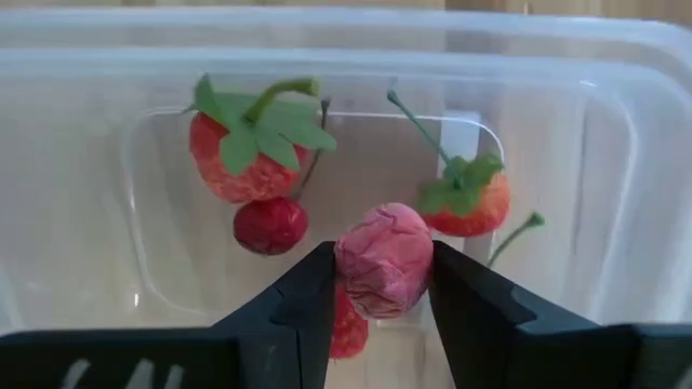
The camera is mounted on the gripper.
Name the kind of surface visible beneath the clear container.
A light wooden surface
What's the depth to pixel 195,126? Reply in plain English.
Close to 9.4 centimetres.
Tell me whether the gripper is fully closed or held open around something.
The gripper is partly open, with its fingers around a crumpled pink ball.
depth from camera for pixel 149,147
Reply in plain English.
The depth is 13.6 centimetres.
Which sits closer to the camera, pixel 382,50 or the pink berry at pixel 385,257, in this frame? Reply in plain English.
The pink berry at pixel 385,257 is closer to the camera.
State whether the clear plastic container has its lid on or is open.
Open, no lid on
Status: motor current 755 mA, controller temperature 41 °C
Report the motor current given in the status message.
The motor current is 755 mA.
